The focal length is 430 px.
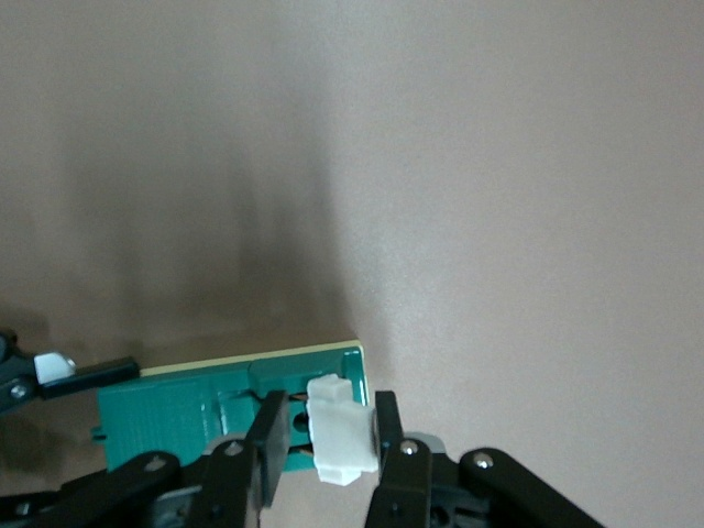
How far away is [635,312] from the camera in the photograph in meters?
0.236

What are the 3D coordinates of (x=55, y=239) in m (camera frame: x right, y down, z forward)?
(-0.149, -0.013, 0.209)

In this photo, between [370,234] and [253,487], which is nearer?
[253,487]

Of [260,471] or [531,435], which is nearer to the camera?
[260,471]

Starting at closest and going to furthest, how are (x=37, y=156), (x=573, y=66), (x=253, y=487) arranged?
(x=253, y=487) → (x=37, y=156) → (x=573, y=66)

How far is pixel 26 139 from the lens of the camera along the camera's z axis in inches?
8.16

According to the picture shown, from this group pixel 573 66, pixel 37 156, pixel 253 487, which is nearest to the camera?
pixel 253 487

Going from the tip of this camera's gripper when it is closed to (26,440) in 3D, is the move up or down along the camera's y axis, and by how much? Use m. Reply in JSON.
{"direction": "down", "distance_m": 0.027}

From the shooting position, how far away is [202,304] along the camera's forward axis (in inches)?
8.51

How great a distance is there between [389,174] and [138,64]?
13.8 cm

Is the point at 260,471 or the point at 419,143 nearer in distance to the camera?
the point at 260,471

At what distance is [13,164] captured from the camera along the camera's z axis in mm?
207

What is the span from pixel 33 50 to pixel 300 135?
0.136 metres

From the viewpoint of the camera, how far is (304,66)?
0.218 meters

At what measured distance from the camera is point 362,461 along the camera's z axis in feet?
0.484

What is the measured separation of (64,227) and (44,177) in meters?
0.026

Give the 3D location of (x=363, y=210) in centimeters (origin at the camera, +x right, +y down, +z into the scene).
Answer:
(0.4, -2.9, 22.2)

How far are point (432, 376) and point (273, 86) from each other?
173 millimetres

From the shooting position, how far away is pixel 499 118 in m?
0.227

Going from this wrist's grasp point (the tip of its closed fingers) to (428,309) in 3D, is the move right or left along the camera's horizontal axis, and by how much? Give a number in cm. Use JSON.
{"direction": "right", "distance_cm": 5.0}

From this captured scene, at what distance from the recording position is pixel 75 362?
21.1cm

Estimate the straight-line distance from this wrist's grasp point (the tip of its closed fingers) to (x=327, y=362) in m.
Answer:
0.031

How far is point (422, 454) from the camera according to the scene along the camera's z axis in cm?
11.5

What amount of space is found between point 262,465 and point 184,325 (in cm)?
11.0

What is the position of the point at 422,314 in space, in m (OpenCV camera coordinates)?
(0.036, 0.026, 0.226)

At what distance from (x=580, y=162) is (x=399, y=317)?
0.428 ft

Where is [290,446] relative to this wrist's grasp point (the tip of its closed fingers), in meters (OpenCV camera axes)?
(-0.016, 0.015, 0.012)
